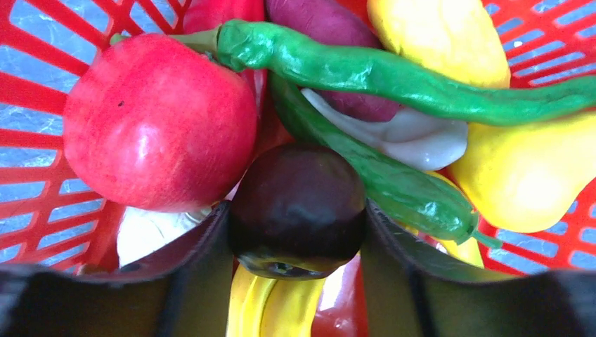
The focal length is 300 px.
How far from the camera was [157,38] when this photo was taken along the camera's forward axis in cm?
11.9

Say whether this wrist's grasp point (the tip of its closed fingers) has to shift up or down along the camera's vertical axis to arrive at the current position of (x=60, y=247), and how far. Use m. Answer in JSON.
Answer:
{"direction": "down", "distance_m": 0.021}

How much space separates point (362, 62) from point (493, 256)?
17.1 centimetres

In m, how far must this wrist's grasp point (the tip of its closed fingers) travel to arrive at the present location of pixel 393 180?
0.051

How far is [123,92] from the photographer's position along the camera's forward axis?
0.106m

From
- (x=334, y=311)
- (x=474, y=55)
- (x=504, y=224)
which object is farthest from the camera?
(x=334, y=311)

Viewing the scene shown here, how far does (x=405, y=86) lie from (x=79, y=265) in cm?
19.9

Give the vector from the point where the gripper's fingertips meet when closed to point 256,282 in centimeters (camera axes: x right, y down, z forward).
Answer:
(-2.2, 4.1, 1.1)

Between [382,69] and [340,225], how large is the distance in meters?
0.077

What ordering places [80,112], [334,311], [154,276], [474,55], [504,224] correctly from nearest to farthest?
[154,276] → [80,112] → [474,55] → [504,224] → [334,311]

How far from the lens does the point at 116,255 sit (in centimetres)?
18.4

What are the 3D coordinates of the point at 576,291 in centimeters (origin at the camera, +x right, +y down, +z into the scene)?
(3.0, 1.3, 3.3)

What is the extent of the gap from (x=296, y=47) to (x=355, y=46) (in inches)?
1.19

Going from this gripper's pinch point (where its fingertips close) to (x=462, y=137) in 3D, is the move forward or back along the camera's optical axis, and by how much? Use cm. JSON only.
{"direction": "forward", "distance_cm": 2.4}

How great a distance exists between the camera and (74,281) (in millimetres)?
40

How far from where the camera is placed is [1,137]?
0.101 meters

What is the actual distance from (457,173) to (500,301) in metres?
0.158

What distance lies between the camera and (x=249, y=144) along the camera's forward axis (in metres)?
0.135

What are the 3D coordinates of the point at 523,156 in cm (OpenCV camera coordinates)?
(12.0, -0.7, 16.4)

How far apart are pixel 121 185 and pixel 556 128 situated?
20.9cm

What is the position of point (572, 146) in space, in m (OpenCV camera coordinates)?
(0.142, -0.012, 0.158)

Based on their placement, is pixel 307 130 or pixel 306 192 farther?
pixel 307 130

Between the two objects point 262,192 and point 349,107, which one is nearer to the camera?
point 262,192

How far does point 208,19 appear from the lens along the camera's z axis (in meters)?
0.157

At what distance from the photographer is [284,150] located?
0.132 metres

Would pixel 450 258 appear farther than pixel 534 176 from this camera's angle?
No

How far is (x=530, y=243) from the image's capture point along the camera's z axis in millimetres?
196
